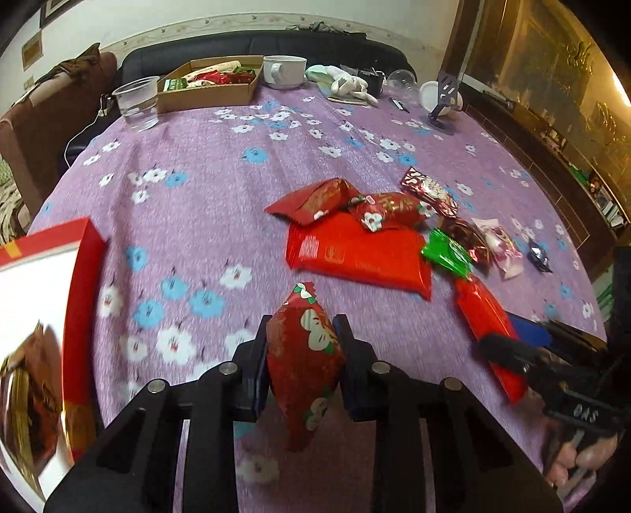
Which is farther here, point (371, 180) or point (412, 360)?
point (371, 180)

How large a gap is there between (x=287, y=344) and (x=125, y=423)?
0.062 m

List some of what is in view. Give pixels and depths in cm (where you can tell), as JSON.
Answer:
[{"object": "plastic cup", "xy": [136, 103], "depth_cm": 23.0}, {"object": "sofa", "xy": [256, 43]}, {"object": "red gift box", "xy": [85, 245]}, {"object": "dark red flowered snack packet", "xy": [304, 359], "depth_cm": 7.7}, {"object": "white mug", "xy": [284, 71], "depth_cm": 34.7}, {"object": "large flat red packet", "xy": [355, 253], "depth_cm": 15.8}]

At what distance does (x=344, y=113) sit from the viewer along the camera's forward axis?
313 mm

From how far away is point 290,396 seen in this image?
74 mm

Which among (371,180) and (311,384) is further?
(371,180)

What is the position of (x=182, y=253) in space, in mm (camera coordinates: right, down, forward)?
(-86, -4, 158)

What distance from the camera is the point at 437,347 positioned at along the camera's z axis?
13.9 centimetres

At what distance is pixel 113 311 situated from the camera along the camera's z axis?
0.112m

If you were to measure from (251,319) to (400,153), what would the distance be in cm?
27.1

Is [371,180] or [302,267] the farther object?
[371,180]

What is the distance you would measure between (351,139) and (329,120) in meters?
0.058

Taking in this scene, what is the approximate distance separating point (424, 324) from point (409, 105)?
0.510 meters

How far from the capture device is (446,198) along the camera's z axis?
8.40 inches

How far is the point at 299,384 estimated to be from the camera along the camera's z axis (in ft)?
0.244

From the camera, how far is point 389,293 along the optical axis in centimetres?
16.0

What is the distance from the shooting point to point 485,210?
0.794ft

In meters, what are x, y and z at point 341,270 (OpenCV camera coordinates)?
(0.024, 0.008, 0.155)
